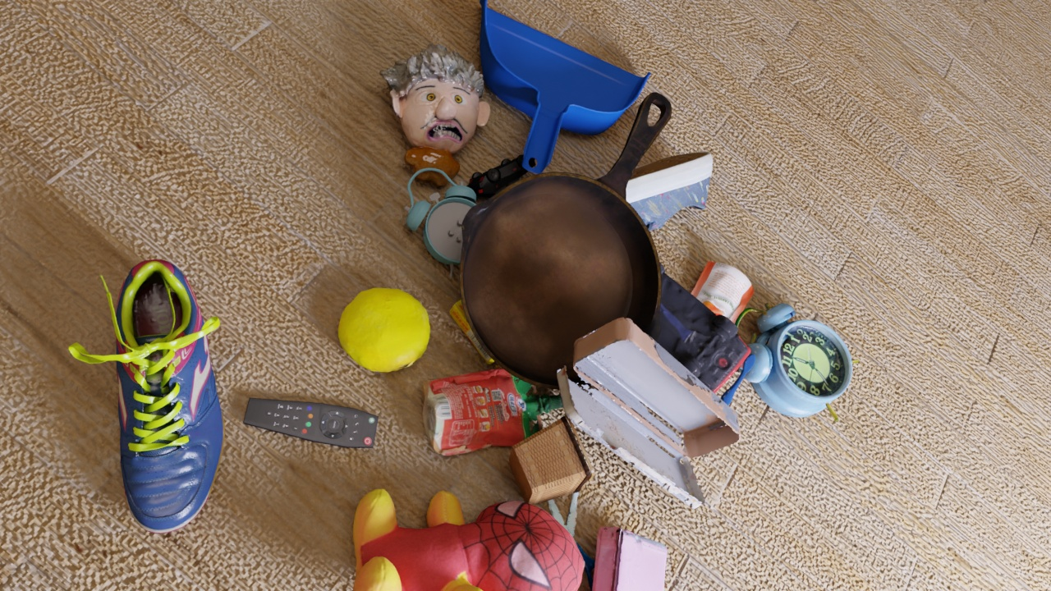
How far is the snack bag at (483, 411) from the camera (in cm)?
78.9
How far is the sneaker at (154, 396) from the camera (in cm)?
66.5
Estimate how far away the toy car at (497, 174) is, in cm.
89.0
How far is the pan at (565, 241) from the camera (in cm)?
82.0
